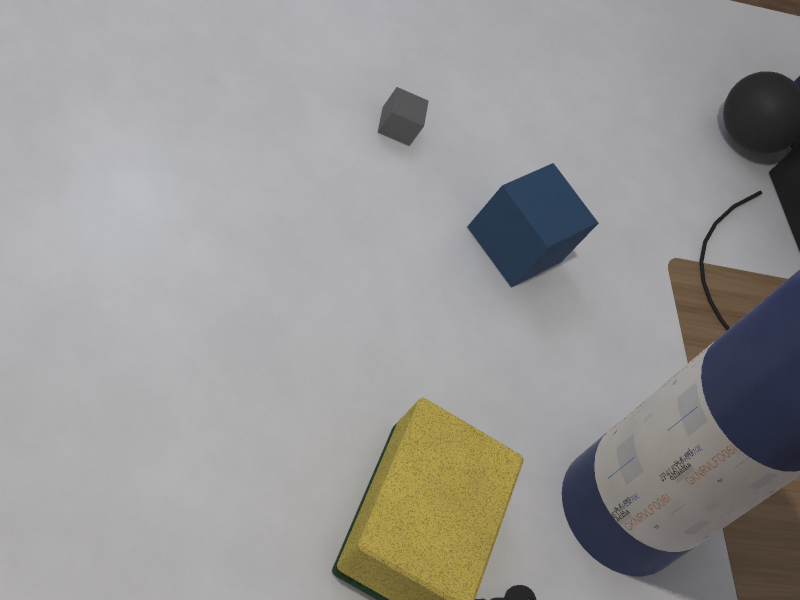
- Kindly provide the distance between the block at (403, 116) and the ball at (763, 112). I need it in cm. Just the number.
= 30.1
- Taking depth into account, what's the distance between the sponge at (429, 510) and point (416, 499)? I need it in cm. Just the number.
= 1.0
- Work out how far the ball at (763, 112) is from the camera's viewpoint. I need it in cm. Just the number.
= 121.3
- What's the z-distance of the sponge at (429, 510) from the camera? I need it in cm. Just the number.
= 91.1
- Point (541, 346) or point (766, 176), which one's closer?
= point (541, 346)
